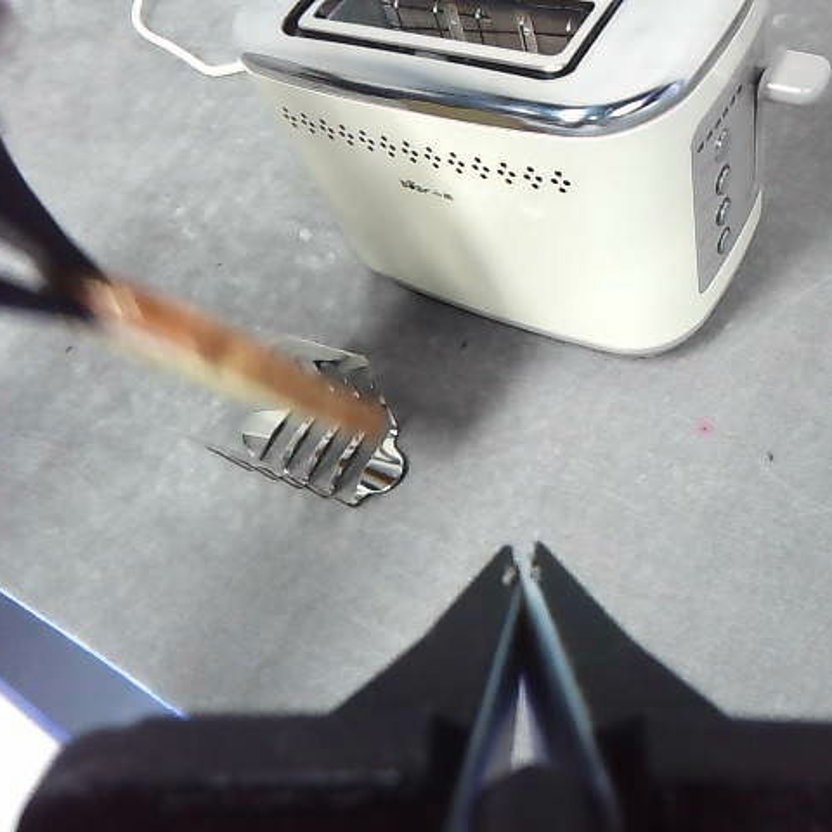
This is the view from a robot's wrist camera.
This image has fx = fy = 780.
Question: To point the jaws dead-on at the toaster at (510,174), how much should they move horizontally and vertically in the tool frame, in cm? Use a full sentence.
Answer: Aligning the claw with the toaster at (510,174) in the end effector's frame takes 0.6 cm to the left and 4.6 cm up.

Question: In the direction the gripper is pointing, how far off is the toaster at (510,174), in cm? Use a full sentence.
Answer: The remaining forward travel before the fingers are even with the toaster at (510,174) is 25.3 cm.

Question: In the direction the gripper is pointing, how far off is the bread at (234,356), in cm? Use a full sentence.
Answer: The remaining forward travel before the fingers are even with the bread at (234,356) is 18.7 cm.

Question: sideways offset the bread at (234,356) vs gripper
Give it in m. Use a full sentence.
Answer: The left/right displacement of the bread at (234,356) relative to the tool tip is 0.112 m to the left.

